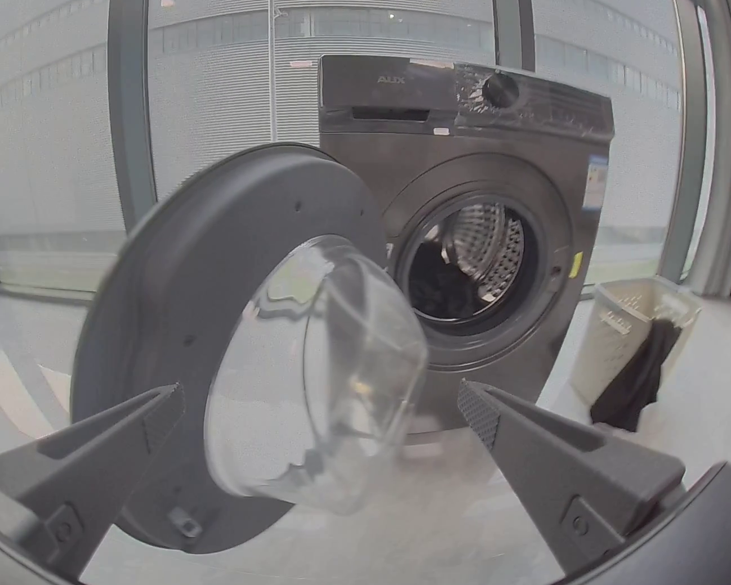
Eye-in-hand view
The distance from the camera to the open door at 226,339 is 18.2 centimetres.
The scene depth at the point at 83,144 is 76.7 centimetres.
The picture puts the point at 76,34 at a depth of 50.2 centimetres.
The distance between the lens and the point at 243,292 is 18.7 centimetres.
